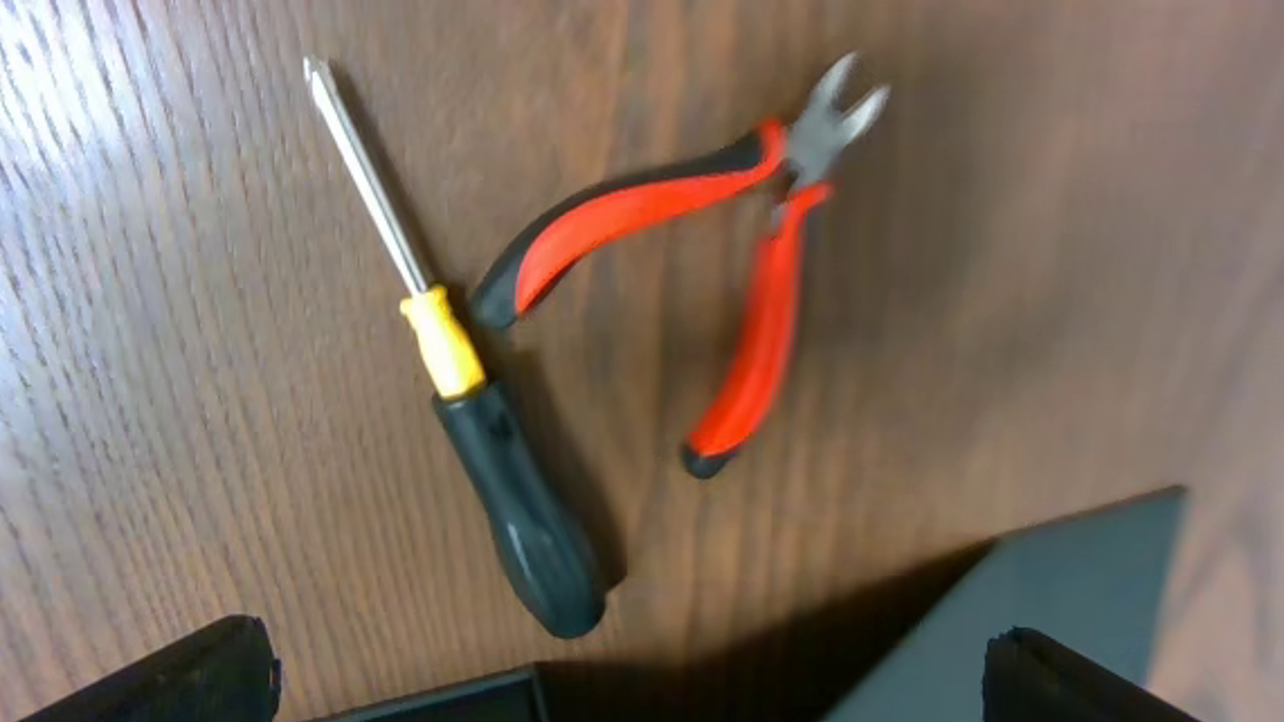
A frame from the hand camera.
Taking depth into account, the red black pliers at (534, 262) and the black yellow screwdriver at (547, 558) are 0.072 m apart.
